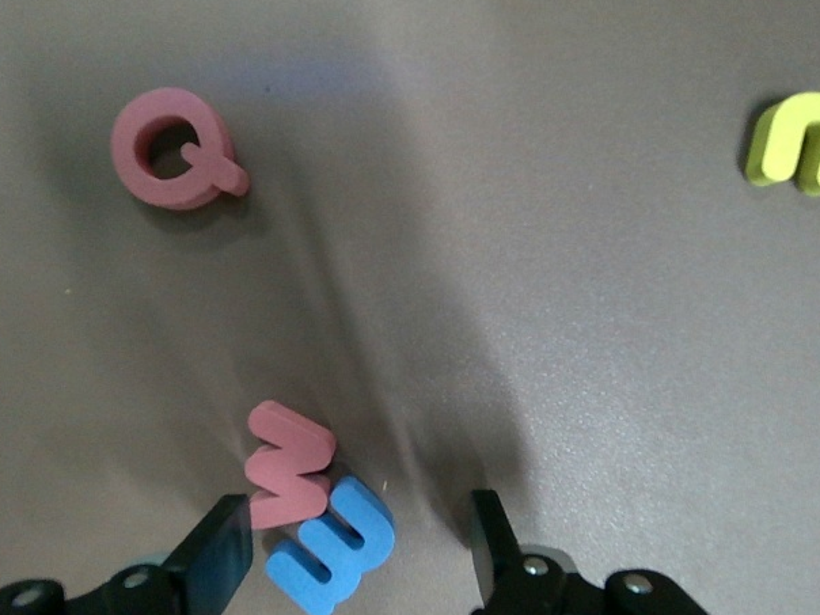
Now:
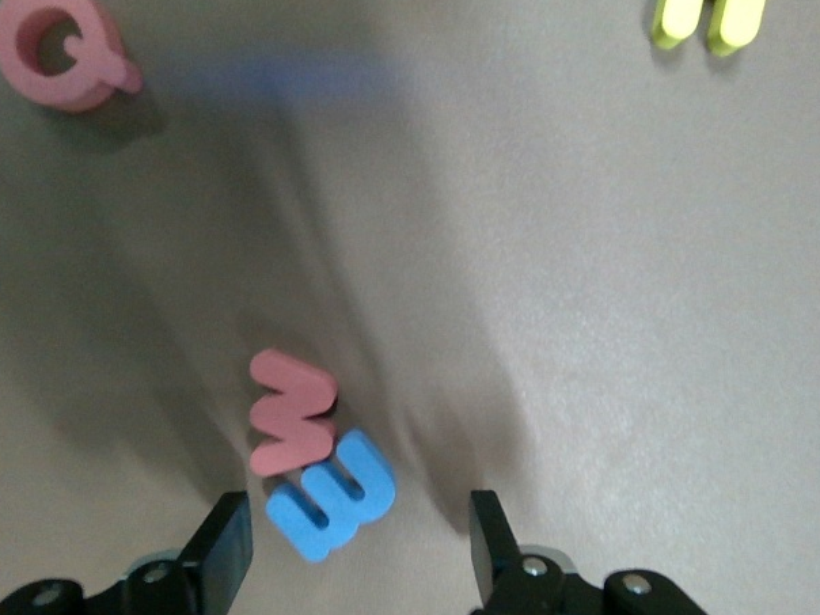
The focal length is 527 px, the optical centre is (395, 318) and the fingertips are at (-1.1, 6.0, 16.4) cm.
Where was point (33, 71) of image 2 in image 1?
[147, 173]
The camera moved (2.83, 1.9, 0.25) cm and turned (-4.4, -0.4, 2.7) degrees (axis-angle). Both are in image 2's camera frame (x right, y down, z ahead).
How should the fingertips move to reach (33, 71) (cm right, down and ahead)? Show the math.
Match in image 1: (147, 173)
Lens distortion: small
Without the rotation = (147, 173) rotated by (4.4, 0.4, -2.7) degrees = (138, 141)
Shift in x = 138 - 33 = 105 px
Pixels from centre = 138 - 395 = -257 px
Depth = (focal length * move right - pixels from centre * move ahead) / shift = (527 * 2.83 - (-257) * 0.25) / 105 = (1491.41 - (-64.25)) / 105 = 1555.66 / 105 = 14.8 cm
Right of the camera = (x - centre x) * depth / focal length = (33 - 395) * 14.8 / 527 = -10.2 cm
Down from the camera = (y - centre y) * depth / focal length = (71 - 318) * 14.8 / 527 = -6.9 cm
From the fingertips = (right, down, depth) - fingertips = (-10.2, -6.9, 14.8) - (-1.1, 6.0, 16.4) = (-9.1, -12.9, -1.6) cm
Is that point where the fingertips would close? no
